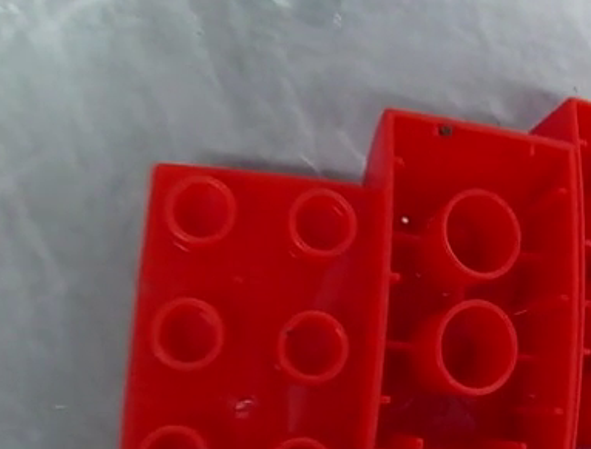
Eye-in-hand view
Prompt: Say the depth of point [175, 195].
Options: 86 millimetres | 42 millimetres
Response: 86 millimetres

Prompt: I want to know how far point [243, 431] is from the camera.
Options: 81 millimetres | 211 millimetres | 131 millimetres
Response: 81 millimetres

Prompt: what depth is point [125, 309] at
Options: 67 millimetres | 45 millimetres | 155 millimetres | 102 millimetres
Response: 102 millimetres

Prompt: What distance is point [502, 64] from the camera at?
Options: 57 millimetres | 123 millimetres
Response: 123 millimetres

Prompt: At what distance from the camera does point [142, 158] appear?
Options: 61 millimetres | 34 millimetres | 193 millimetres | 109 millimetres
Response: 109 millimetres

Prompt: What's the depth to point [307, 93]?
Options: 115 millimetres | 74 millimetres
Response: 115 millimetres

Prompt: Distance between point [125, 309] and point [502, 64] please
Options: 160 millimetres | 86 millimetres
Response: 86 millimetres

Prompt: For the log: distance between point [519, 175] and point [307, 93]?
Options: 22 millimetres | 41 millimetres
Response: 41 millimetres

